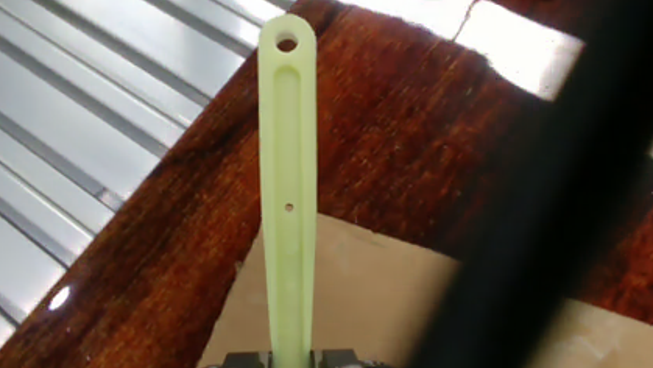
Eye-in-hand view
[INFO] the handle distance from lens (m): 0.165
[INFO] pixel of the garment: not in view
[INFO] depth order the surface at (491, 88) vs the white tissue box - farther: no white tissue box in view
